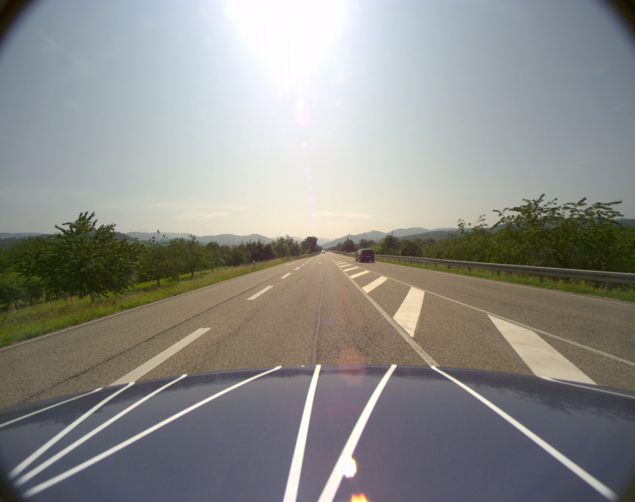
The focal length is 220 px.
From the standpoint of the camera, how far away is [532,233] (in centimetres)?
1578

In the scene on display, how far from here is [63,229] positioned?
685 inches

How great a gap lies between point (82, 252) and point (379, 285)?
24.6 metres

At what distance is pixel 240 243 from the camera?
71215 mm

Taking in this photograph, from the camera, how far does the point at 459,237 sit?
75.6 feet

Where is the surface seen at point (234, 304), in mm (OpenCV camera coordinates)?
(-2907, 1733, 7667)

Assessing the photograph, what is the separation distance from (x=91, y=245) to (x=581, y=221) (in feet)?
110

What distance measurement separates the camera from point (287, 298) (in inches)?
321

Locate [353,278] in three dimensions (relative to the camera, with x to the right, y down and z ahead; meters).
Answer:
(2.05, 1.44, 12.95)

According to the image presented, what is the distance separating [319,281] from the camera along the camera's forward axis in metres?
12.2

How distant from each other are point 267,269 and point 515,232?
21281mm

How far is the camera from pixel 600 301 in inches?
257

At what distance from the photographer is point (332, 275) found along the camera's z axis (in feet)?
47.9

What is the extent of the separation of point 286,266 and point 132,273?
14311mm

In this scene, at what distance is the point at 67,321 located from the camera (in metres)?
6.15

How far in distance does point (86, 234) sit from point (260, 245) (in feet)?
200

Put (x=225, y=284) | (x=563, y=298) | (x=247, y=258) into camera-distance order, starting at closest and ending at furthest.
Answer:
(x=563, y=298), (x=225, y=284), (x=247, y=258)

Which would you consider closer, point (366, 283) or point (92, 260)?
point (366, 283)

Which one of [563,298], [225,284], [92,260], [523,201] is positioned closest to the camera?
[563,298]

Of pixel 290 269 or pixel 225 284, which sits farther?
pixel 290 269

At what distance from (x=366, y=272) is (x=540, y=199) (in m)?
12.4

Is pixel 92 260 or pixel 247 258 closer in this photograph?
pixel 92 260

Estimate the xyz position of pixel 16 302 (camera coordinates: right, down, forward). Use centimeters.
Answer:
(-2485, 400, 1830)
